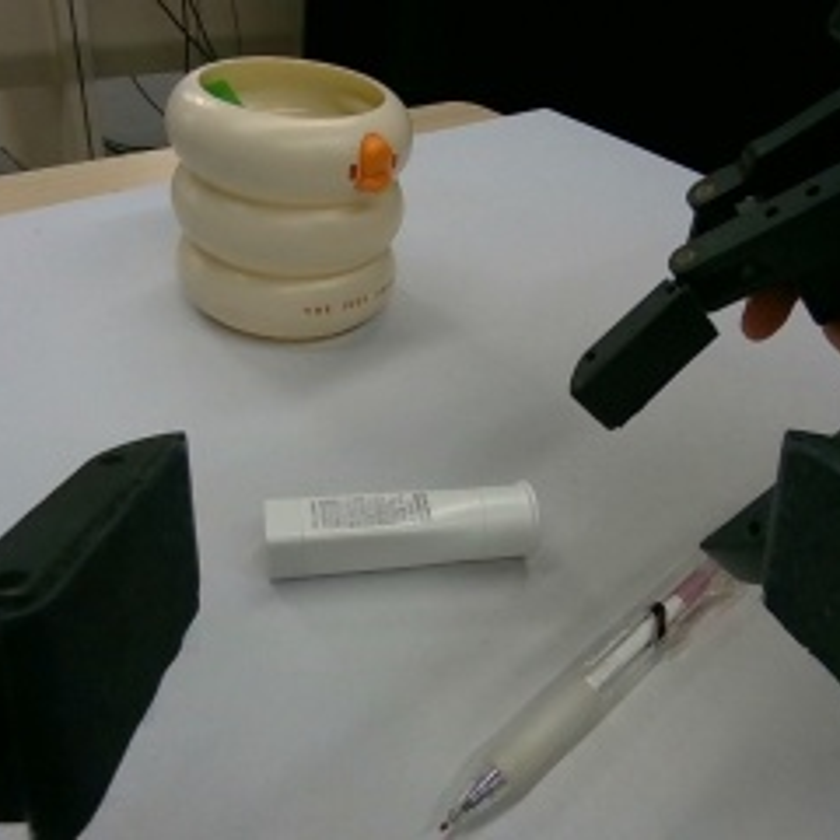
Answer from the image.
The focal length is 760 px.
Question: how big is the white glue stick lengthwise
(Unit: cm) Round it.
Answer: about 9 cm

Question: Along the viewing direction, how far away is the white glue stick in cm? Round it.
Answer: about 24 cm

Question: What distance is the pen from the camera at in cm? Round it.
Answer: about 21 cm

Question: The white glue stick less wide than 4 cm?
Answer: yes

